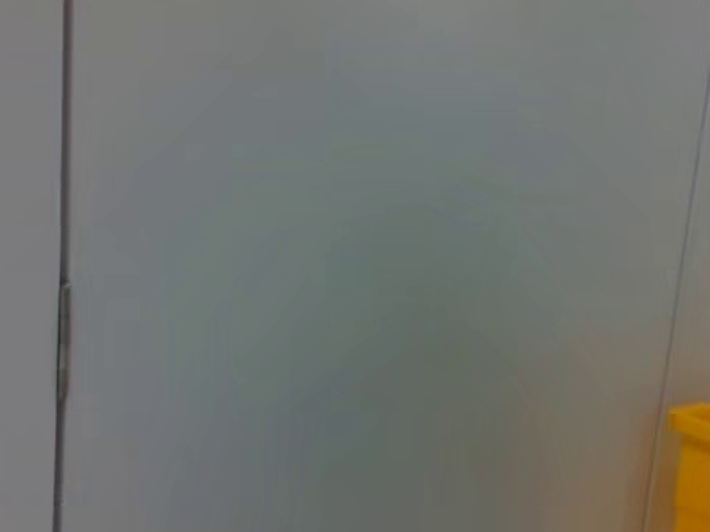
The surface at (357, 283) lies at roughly 42.1 cm from the camera.
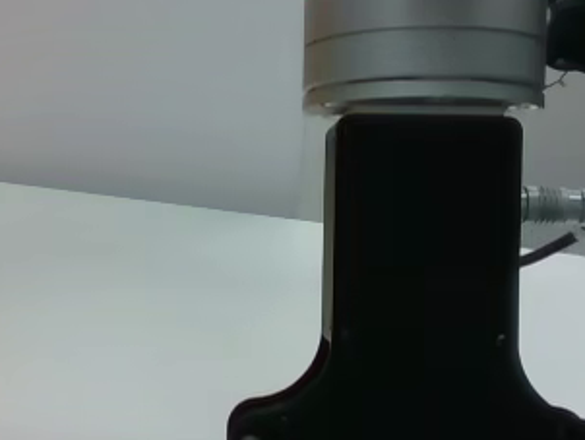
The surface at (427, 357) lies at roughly 25.6 cm from the camera.
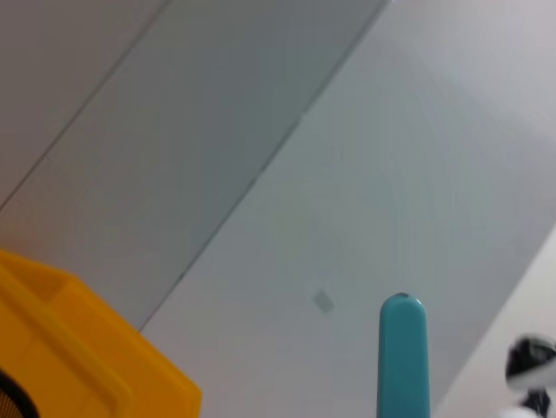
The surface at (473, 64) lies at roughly 84.4 cm from the camera.
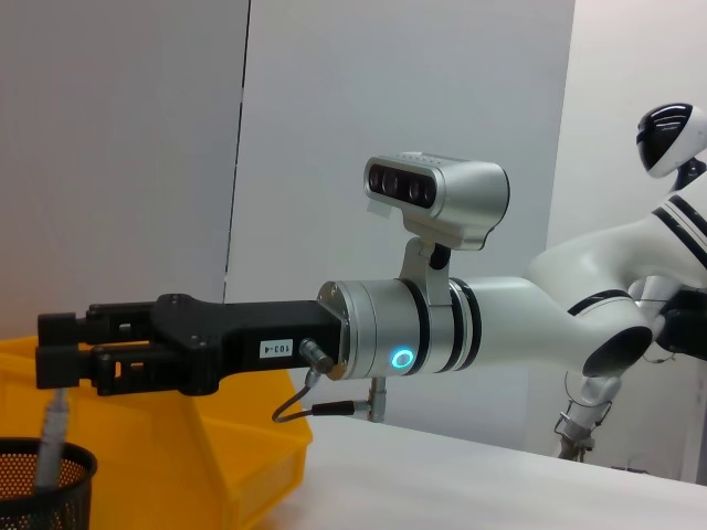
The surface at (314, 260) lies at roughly 85.5 cm from the camera.
